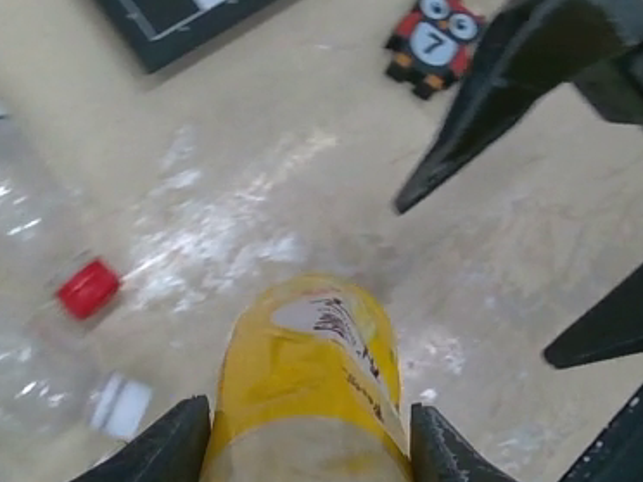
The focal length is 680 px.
Is a small leftward camera yaw a good way to centre the red cap at (95, 284)? Return JSON.
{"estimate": "yes"}

With pixel x increasing to the right, is the red cap at (95, 284)'s x-coordinate minus the image centre's x negative or positive? Return JSON.
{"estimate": "negative"}

